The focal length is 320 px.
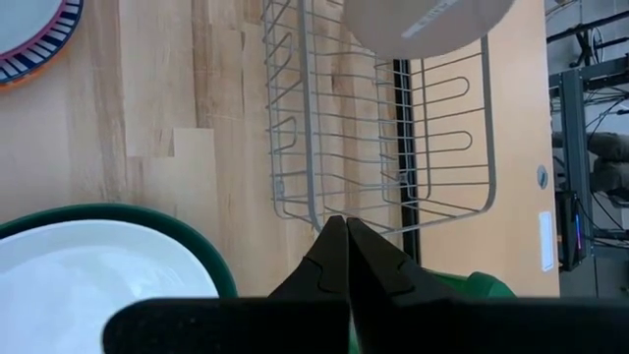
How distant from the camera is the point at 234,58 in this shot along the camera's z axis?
1.245 ft

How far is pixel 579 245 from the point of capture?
6.323 feet

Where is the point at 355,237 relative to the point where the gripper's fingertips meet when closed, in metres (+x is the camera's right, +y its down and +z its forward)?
(-0.001, -0.002, -0.022)

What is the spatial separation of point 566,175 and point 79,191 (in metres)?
2.595

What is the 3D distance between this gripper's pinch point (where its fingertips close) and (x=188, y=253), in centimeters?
24.6

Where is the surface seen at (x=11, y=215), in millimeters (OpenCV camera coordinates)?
(-253, 31, 259)

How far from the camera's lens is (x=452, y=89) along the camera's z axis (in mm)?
672

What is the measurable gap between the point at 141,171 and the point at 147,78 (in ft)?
0.313

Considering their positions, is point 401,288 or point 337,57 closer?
point 401,288

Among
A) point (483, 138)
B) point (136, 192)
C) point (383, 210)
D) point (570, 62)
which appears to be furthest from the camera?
point (570, 62)

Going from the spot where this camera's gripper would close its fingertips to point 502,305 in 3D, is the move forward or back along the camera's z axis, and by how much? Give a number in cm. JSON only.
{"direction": "back", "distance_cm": 7.3}

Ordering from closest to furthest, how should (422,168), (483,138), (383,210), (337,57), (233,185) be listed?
(233,185) < (337,57) < (383,210) < (422,168) < (483,138)

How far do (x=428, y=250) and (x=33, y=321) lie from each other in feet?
1.844

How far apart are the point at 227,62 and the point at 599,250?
259.7 centimetres

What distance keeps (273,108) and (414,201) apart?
1.003ft

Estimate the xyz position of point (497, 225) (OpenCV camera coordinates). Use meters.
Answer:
(0.443, 0.119, 0.794)

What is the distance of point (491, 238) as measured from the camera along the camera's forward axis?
774 mm

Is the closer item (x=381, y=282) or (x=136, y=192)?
(x=381, y=282)

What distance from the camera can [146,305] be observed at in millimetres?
35

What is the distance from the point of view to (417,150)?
582mm

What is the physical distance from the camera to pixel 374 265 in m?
0.072

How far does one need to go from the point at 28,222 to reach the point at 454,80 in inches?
28.06

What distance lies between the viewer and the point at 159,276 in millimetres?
307

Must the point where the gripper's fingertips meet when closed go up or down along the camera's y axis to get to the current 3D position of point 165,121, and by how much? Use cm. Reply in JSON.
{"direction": "up", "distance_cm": 7.7}

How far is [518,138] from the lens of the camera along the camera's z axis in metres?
0.884

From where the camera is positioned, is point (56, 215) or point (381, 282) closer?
point (381, 282)

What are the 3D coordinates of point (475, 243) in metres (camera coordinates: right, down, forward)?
(0.351, 0.148, 0.723)
